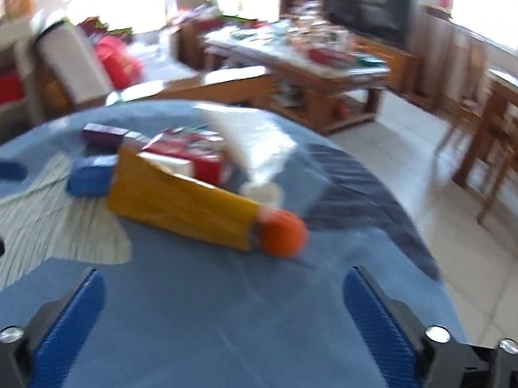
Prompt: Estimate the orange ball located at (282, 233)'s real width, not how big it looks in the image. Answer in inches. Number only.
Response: 1.7

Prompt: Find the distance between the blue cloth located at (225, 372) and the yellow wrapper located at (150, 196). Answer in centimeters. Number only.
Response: 16.1

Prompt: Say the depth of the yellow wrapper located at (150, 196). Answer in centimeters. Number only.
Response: 26.6

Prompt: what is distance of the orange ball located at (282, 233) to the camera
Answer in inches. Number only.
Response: 9.7

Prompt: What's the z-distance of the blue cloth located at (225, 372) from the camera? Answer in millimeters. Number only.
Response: 177

